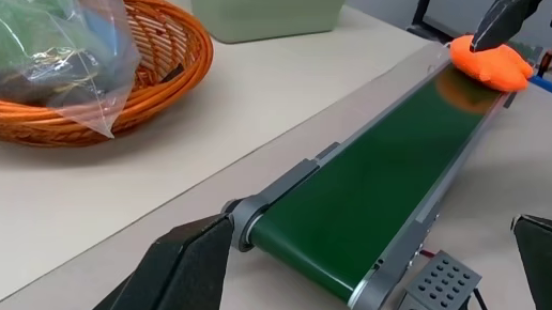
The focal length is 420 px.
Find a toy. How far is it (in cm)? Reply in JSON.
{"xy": [500, 67], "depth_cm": 53.3}
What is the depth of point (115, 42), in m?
0.367
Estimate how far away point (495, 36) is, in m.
0.246
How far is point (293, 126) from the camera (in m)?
0.495
